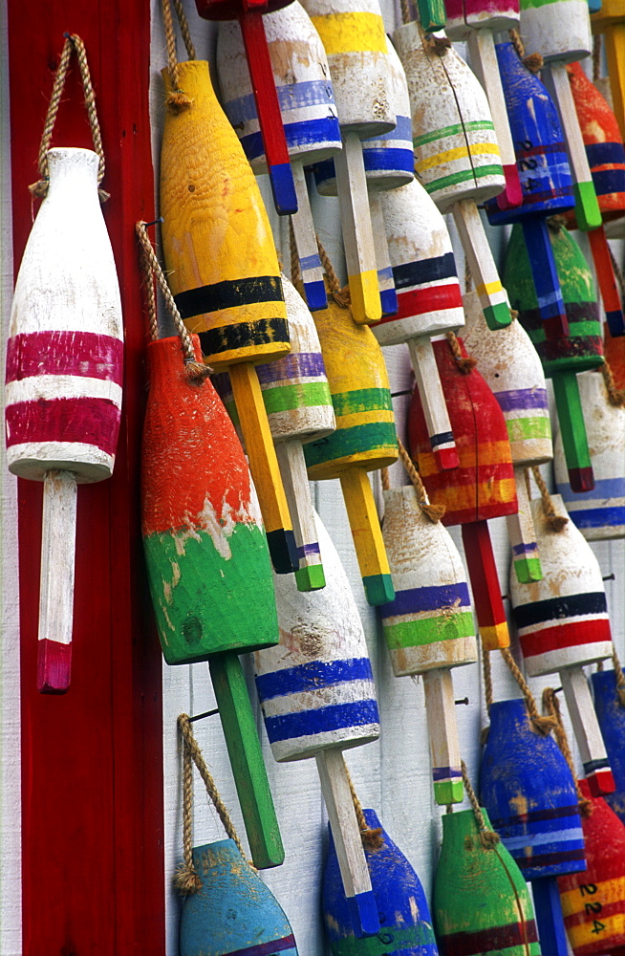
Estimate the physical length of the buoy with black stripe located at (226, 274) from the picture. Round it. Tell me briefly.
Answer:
I'd say 45 centimeters.
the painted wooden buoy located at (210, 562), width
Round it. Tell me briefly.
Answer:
About 10 centimeters across.
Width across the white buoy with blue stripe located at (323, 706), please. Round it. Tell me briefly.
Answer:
10 centimeters
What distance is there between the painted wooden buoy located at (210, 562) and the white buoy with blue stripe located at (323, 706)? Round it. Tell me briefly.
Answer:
Roughly 22 centimeters in a straight line.
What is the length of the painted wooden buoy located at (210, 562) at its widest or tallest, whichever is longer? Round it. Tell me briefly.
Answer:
I make the painted wooden buoy located at (210, 562) about 44 centimeters.
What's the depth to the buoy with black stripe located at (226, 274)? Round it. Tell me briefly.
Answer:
About 170 centimeters from the camera.
